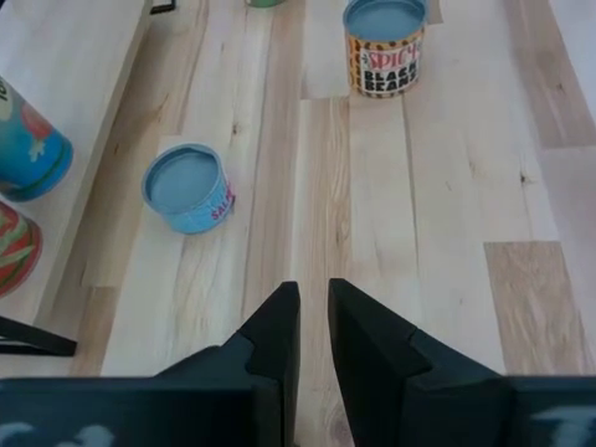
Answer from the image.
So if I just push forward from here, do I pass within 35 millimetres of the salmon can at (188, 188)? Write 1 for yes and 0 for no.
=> 0
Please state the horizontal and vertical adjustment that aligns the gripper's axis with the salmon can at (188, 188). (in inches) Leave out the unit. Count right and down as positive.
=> [-3.1, 0.9]
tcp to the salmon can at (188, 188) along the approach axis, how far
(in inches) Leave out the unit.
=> 8.2
